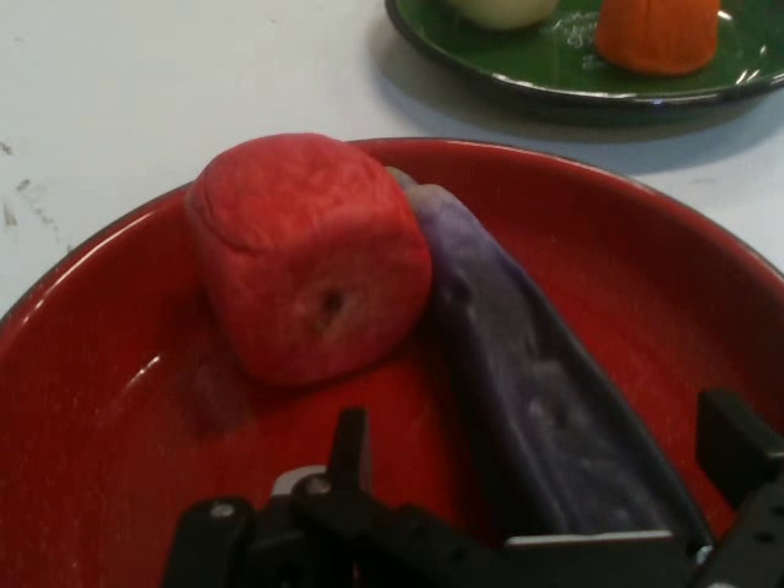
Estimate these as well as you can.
Query: If a person carried the green plate @ (548, 66) to the red plate @ (131, 419), would they be moving it farther from the camera or closer to the camera?
[a] closer
[b] farther
Result: [a] closer
Query: Which way, up or down in the image, would the red lumpy fruit @ (314, 256) have to slide to end up at the red plate @ (131, 419)?
[a] up
[b] down
Result: [b] down
Query: Up or down in the image: which way must the eggplant move to reach the red lumpy fruit @ (314, 256)?
[a] down
[b] up
Result: [b] up
Query: The red lumpy fruit @ (314, 256) is fixed. To meet it, should the green plate @ (548, 66) go farther from the camera or closer to the camera? Choose one of those two.
[a] closer
[b] farther
Result: [a] closer
Query: Camera-relative depth: does the eggplant move closer or farther to get to the green plate @ (548, 66)?
[a] farther
[b] closer
Result: [a] farther
Query: Compared with the red plate @ (131, 419), which side is the eggplant on in the image, left or right?
[a] left
[b] right
Result: [b] right
